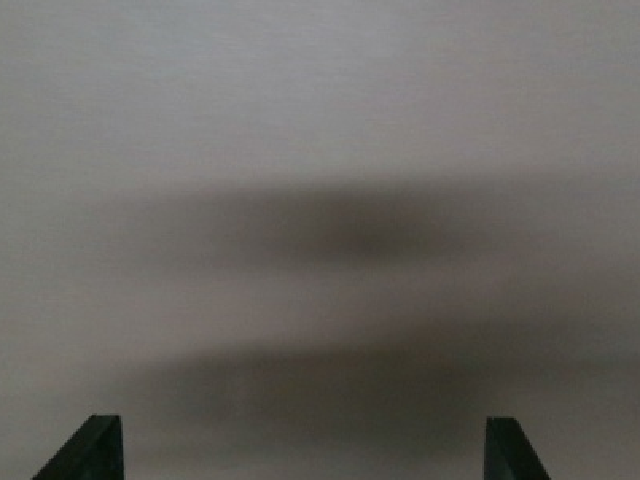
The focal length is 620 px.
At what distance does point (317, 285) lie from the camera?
0.779 ft

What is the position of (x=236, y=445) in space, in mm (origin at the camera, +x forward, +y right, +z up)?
(250, -33, -81)

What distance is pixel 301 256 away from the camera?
9.26 inches

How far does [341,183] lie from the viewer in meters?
0.230

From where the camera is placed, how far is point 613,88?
22.4 cm

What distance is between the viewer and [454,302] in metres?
0.239

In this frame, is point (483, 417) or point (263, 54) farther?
point (483, 417)

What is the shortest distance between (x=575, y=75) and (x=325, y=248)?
0.374 feet

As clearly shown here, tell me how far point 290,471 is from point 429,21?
0.182 m

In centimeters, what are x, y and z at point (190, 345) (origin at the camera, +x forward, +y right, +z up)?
(24.2, -5.0, -4.0)

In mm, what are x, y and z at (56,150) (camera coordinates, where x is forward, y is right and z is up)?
(226, -96, 33)

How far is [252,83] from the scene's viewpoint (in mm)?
222

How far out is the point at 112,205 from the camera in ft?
0.757

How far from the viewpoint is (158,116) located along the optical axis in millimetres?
225

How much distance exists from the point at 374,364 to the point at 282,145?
92 mm

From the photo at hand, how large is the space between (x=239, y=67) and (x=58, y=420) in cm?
15.3

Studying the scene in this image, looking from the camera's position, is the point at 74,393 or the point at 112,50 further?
the point at 74,393

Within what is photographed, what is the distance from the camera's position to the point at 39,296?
0.237 m

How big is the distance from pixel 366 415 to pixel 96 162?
5.58 inches

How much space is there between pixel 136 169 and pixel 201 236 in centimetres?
3.4
